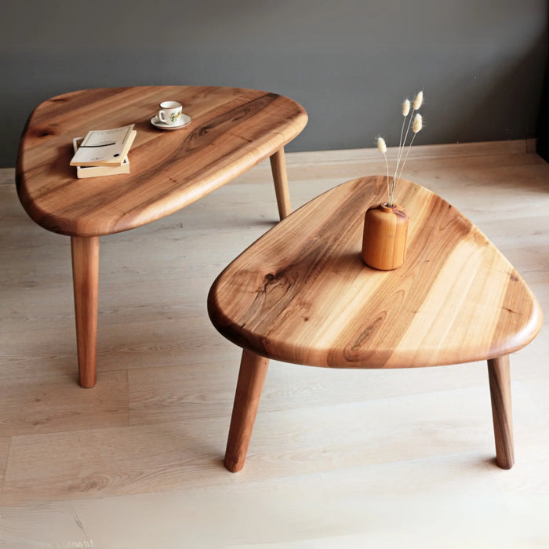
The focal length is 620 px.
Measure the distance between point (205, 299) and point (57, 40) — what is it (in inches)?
45.8

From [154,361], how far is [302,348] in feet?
2.22

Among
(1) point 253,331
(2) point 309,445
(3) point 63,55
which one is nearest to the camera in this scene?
(1) point 253,331

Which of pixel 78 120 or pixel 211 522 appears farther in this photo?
pixel 78 120

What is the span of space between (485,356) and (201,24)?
1739mm

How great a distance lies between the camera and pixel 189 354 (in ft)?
5.49

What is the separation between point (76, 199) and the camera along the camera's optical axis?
4.72 ft

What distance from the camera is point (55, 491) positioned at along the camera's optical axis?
51.8 inches

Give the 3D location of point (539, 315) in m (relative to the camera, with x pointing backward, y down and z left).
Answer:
(-1.17, 0.08, -0.50)

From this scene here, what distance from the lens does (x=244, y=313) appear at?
3.83 feet

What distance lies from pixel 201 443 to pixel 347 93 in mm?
1623

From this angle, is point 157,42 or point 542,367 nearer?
point 542,367

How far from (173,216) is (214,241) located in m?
0.25

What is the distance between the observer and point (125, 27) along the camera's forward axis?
7.42 ft

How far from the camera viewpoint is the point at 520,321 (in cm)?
114

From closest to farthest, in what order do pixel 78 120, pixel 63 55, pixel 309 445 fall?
1. pixel 309 445
2. pixel 78 120
3. pixel 63 55

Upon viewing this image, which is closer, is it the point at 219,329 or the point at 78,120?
the point at 219,329

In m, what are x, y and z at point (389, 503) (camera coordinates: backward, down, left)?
(-1.30, 0.48, -0.24)

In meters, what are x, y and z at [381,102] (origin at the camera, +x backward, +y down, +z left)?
(-2.54, -0.71, -0.44)

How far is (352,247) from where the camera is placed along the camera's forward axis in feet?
4.46

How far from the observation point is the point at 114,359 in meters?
1.65

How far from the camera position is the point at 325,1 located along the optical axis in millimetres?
2297

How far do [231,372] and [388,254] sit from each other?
0.58 m
